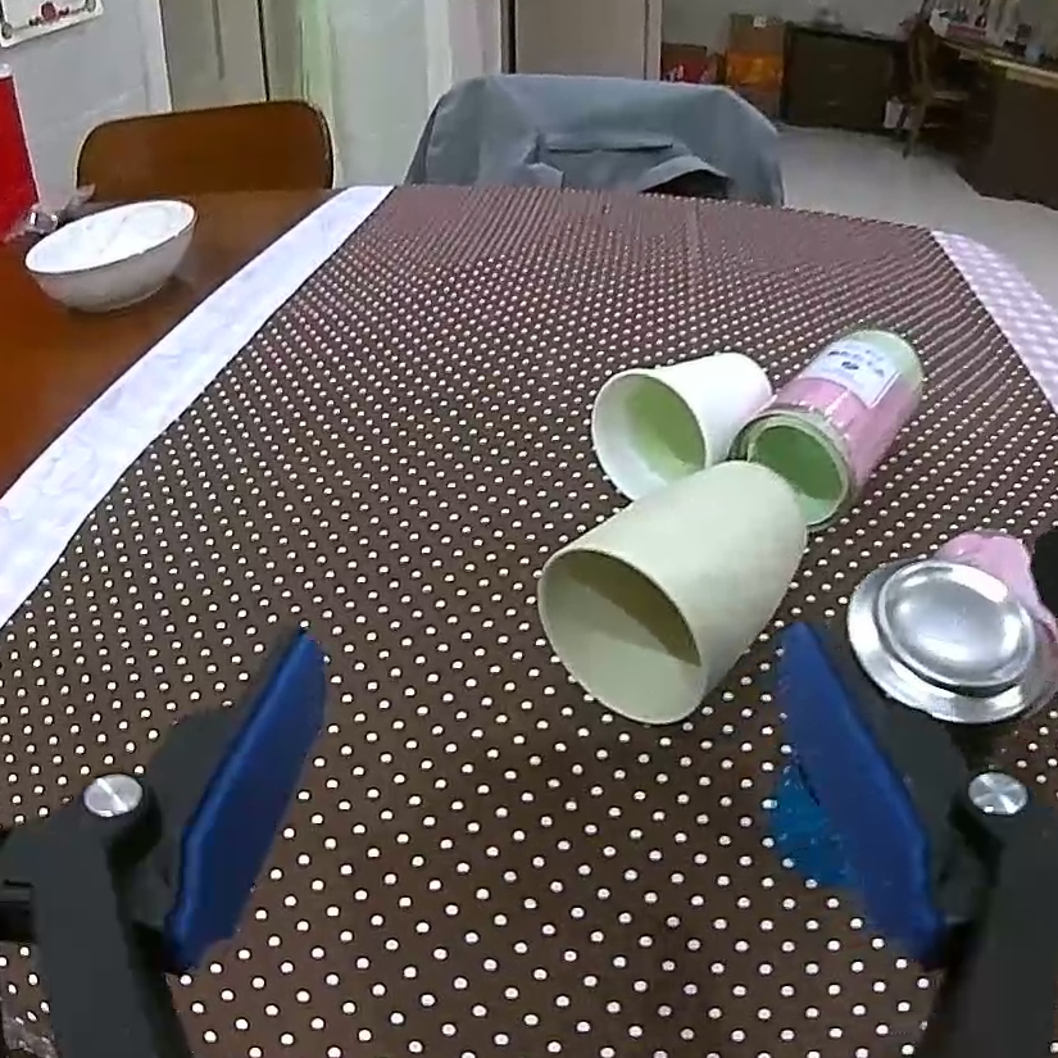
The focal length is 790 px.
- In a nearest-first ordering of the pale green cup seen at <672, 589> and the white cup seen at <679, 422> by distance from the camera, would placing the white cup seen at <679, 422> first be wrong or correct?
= wrong
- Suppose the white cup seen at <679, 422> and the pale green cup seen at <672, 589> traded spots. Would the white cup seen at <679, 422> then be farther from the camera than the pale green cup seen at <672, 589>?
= no
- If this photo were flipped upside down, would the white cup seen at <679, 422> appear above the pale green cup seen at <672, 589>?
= no
